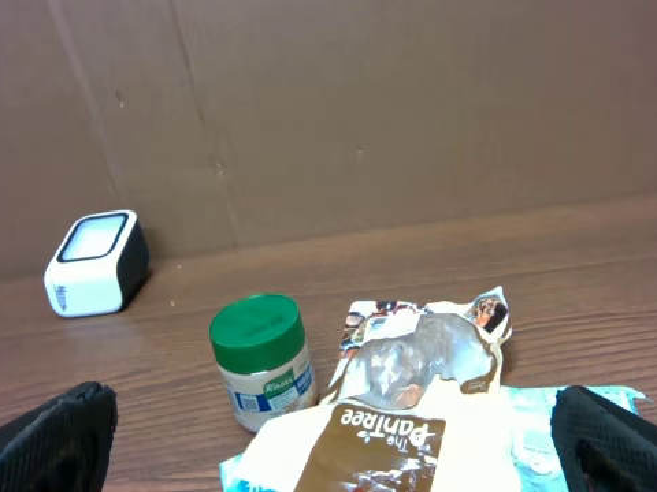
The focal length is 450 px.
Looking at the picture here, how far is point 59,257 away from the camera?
1.796 feet

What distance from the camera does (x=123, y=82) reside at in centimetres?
57.0

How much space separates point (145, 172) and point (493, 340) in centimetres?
50.5

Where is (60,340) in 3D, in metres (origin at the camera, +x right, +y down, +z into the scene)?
(-0.298, 0.106, 0.502)

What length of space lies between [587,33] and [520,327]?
385 mm

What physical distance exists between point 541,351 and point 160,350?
1.171 ft

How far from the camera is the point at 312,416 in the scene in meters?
0.275

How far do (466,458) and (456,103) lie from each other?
454 mm

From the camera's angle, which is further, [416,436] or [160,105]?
[160,105]

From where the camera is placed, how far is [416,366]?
326 millimetres

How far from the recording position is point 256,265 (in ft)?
1.955

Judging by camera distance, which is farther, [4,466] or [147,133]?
[147,133]

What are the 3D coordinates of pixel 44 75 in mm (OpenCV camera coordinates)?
(-361, -217, 571)

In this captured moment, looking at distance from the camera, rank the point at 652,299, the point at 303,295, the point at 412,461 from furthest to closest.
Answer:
the point at 303,295, the point at 652,299, the point at 412,461

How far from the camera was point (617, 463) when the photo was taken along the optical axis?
0.072m

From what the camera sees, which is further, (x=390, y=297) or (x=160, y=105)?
(x=160, y=105)

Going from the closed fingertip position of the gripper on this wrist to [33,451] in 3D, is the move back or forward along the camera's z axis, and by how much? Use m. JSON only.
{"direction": "back", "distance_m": 0.022}

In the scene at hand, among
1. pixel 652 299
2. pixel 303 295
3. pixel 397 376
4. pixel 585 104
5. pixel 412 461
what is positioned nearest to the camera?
pixel 412 461

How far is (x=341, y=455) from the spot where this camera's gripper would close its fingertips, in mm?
169

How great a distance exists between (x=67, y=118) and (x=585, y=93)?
2.214ft

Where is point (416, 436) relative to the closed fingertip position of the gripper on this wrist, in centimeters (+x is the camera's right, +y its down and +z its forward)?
(4.7, 7.3, 15.3)

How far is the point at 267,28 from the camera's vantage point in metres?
0.535

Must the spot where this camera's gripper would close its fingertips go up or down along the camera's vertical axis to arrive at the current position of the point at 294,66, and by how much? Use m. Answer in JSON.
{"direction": "up", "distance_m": 0.259}

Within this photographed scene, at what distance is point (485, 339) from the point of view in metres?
0.342

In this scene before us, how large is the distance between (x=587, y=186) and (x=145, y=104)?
0.608 meters

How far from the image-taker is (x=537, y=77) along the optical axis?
546mm

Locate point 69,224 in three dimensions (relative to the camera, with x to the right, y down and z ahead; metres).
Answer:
(-0.381, -0.031, 0.663)
